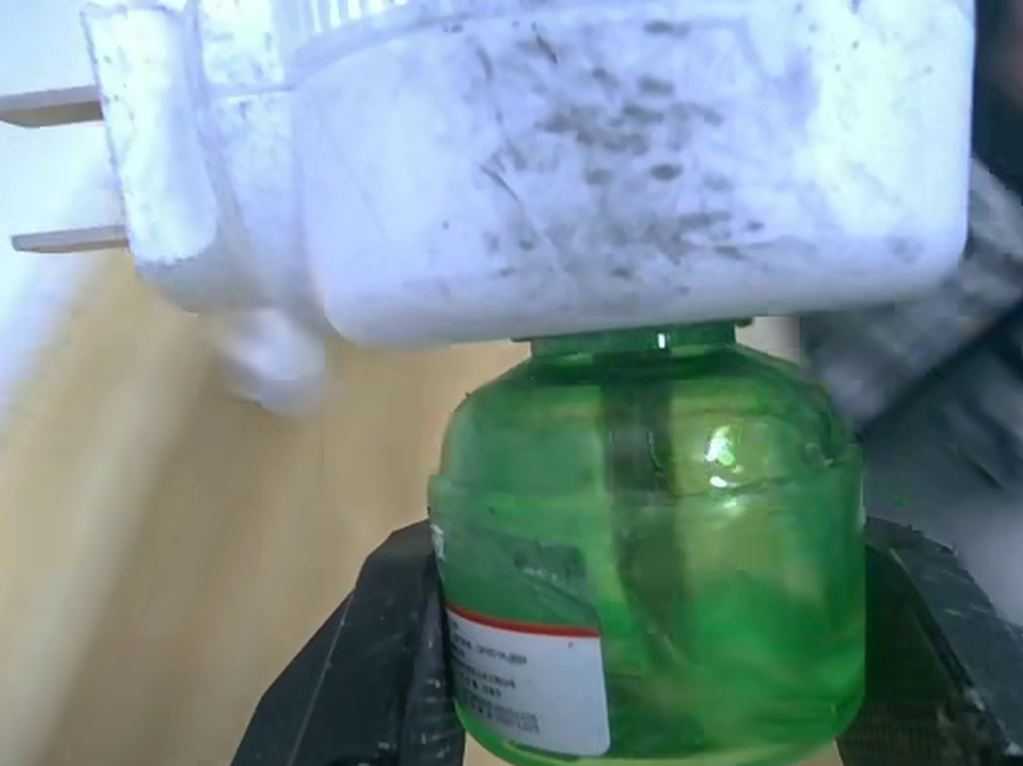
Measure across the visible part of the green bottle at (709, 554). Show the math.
Real span ≈ 3.8 cm
Endpoints: (440, 579), (864, 541)
Span in pixels = sqrt((864 - 440)^2 + (579 - 541)^2) = 426 px
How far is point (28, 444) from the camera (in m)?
0.267
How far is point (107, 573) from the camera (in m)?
0.245
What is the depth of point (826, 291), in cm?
6.2
